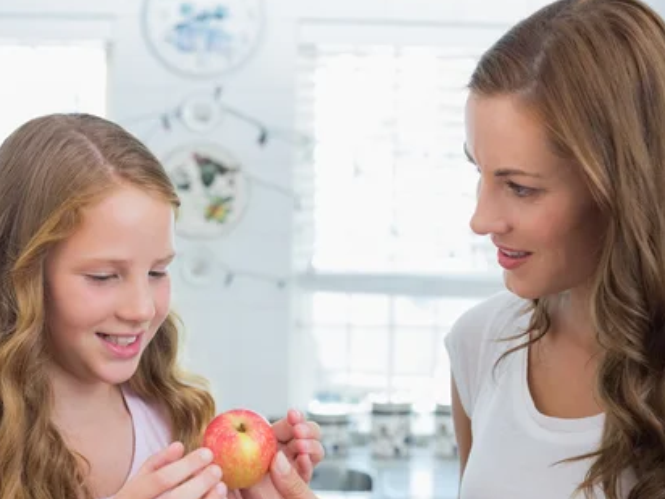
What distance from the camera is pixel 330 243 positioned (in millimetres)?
4018

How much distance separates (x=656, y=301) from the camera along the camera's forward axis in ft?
4.05

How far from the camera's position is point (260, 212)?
3.93m

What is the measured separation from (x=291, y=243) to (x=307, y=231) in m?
0.09

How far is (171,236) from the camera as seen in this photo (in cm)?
133

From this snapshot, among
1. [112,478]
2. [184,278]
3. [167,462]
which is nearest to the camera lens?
[167,462]

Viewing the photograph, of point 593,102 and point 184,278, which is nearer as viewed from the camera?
point 593,102

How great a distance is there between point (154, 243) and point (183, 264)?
104 inches

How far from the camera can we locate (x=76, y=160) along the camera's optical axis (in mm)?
1309

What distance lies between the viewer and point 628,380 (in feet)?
4.04

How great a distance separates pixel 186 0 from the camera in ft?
12.8

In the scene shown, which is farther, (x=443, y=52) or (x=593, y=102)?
(x=443, y=52)

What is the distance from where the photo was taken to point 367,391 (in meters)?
4.10

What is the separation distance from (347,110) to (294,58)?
0.28 meters

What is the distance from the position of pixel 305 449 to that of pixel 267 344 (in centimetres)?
260

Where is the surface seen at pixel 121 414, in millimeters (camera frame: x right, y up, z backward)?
(-297, -232, -1461)

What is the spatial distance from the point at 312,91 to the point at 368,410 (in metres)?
1.23

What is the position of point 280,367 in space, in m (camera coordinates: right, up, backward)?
(-0.20, -0.45, -3.95)

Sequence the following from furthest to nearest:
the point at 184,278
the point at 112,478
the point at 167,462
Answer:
1. the point at 184,278
2. the point at 112,478
3. the point at 167,462

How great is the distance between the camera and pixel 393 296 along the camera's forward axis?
4.05m

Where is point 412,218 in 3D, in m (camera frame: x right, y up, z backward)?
(0.31, 0.12, -4.01)

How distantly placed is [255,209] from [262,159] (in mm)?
189
